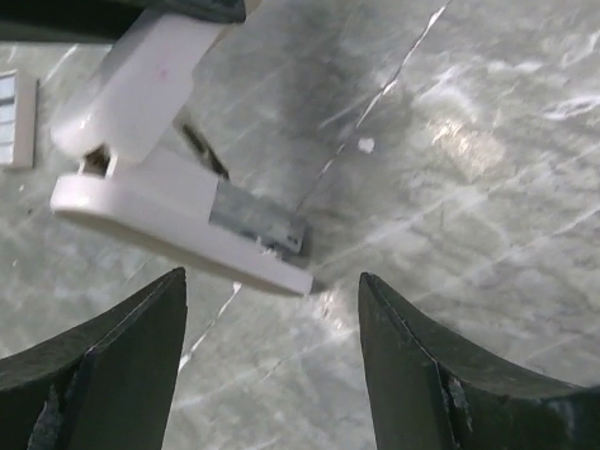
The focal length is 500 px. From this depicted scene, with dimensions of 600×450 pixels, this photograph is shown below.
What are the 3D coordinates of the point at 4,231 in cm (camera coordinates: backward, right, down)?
(-29.3, -17.7, 0.4)

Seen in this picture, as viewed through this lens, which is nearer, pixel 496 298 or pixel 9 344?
pixel 496 298

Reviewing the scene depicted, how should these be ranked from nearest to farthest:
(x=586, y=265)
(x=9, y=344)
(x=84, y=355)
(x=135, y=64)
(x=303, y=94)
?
(x=84, y=355) → (x=135, y=64) → (x=586, y=265) → (x=303, y=94) → (x=9, y=344)

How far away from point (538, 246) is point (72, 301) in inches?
8.98

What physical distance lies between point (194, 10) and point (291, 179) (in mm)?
88

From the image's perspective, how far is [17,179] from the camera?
0.291 meters

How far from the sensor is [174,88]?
14.8cm

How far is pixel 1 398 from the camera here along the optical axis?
55mm

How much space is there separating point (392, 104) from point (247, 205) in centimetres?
7.3

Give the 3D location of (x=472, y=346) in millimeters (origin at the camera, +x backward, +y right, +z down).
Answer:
(-91, 31, 22)

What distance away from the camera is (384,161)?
0.202m

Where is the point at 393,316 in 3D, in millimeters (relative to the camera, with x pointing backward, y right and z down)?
(-106, 20, 19)

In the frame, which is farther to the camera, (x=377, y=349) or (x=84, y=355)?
(x=377, y=349)

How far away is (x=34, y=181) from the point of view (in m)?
0.285

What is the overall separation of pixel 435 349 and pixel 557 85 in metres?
0.134

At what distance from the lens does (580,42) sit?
0.580ft

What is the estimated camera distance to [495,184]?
0.608 ft

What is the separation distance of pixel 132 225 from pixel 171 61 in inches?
1.98

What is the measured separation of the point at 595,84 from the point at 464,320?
95mm

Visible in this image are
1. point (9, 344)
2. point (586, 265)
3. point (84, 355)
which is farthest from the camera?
point (9, 344)

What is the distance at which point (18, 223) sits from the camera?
28.8 cm

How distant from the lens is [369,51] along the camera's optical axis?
208 mm

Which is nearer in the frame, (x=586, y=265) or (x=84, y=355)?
(x=84, y=355)
